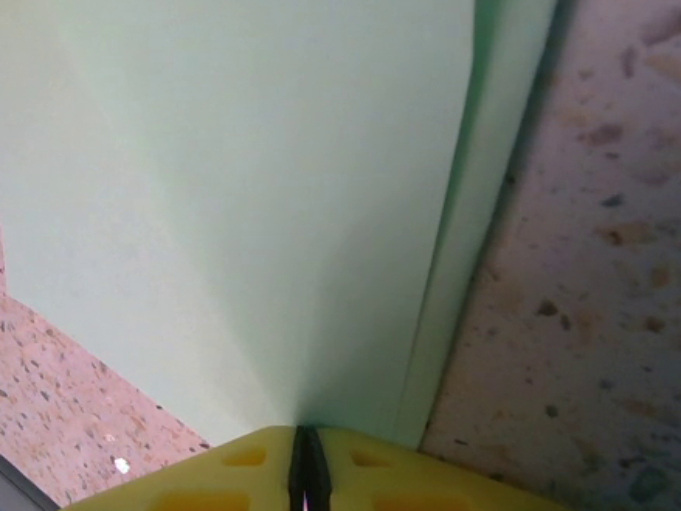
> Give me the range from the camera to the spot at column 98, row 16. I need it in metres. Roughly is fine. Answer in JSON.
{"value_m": 0.08}
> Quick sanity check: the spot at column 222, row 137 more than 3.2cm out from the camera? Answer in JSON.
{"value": true}
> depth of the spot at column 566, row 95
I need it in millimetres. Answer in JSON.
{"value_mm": 55}
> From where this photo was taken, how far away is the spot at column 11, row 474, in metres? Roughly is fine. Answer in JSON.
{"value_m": 0.20}
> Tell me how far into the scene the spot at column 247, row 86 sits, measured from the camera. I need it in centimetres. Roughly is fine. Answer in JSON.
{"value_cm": 7}
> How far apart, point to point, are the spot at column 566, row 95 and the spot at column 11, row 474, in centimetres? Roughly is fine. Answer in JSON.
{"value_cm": 21}
